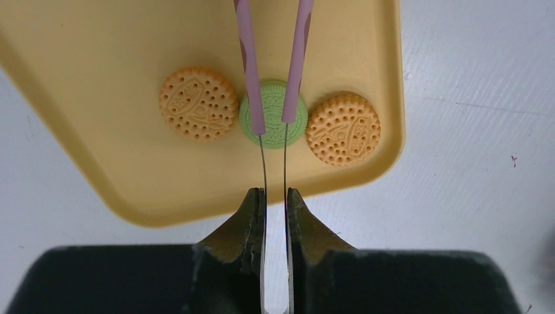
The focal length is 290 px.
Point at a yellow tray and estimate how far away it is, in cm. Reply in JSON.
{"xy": [91, 52], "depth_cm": 17.0}
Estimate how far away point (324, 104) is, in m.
0.179
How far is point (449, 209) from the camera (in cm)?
23.6
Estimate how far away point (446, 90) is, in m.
0.183
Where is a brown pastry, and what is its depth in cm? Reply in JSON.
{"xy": [343, 129], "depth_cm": 18.5}
